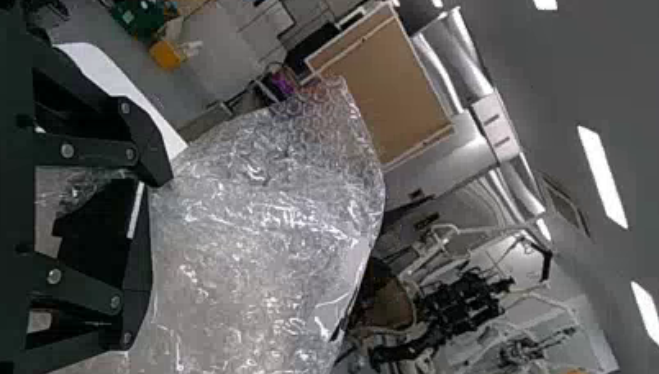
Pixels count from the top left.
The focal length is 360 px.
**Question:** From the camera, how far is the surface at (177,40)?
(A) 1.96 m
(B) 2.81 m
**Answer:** B

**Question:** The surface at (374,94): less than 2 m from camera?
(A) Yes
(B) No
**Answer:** B

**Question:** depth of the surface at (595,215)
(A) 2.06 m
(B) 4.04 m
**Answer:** B

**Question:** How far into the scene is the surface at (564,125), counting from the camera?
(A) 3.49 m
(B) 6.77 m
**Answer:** A

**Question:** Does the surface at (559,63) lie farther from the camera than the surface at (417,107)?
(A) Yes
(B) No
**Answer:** B

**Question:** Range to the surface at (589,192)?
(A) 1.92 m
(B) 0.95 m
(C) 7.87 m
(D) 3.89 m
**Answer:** D

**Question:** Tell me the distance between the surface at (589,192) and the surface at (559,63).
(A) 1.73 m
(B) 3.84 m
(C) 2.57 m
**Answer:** A

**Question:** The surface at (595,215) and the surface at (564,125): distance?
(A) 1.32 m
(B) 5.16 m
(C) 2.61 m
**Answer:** A

